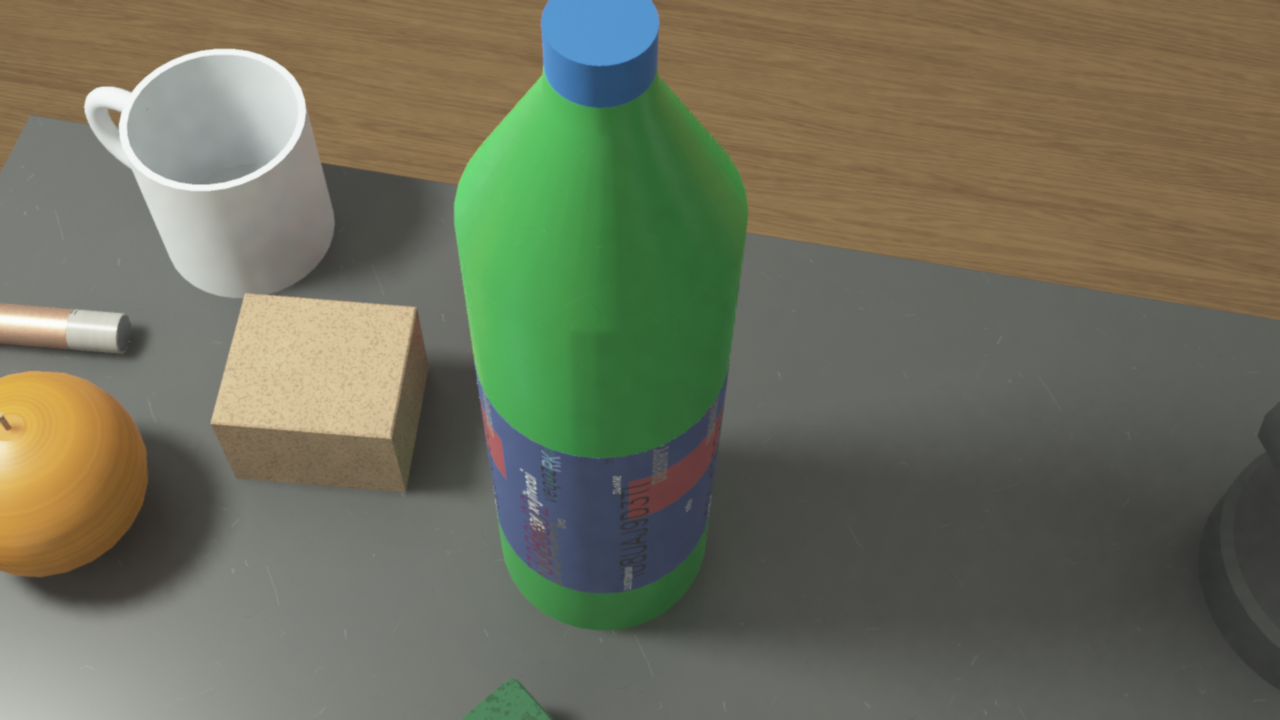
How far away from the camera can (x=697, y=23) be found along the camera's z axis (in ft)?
6.650

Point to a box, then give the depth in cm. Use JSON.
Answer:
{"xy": [322, 392], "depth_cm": 62.6}

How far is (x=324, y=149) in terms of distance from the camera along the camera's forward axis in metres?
1.904

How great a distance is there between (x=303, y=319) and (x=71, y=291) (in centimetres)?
14.1

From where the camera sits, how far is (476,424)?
0.678 m

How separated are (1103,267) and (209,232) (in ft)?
4.552

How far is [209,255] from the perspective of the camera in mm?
682

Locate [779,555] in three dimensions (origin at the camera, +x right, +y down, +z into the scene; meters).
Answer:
(0.060, 0.084, 0.647)

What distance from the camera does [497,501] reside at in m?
0.587

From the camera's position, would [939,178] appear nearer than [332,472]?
No

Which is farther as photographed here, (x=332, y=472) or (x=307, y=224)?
(x=307, y=224)

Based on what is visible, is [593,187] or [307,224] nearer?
[593,187]

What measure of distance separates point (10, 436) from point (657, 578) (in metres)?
0.257

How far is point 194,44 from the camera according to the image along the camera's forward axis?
1.992m

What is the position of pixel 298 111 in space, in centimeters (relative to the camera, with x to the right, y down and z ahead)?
(-15.5, -11.3, 68.5)

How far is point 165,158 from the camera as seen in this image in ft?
2.319

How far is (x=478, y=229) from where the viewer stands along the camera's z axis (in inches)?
17.13

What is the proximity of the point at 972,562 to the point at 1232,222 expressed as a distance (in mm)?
1382
